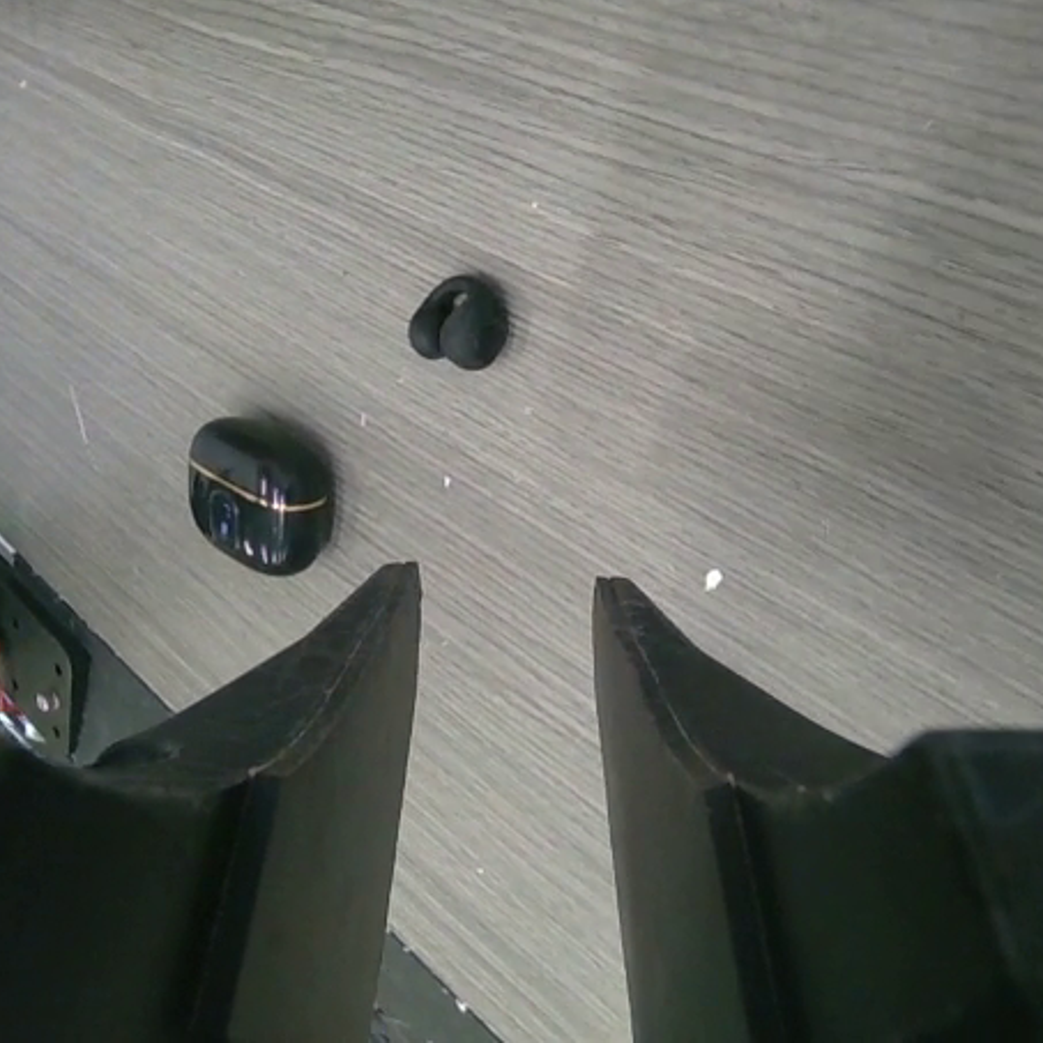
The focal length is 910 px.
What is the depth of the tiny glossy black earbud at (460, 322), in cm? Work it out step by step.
True size ≈ 2.2 cm
Endpoints: (450, 360), (474, 276)
Size in the image = √((474 - 450)² + (360 - 276)²) = 87 px
Depth = focal length · true size / size in the image = 910 · 2.2 / 87 = 23.0 cm
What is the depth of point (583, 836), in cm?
24.8
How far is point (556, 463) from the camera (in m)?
0.224
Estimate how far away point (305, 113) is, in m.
0.248
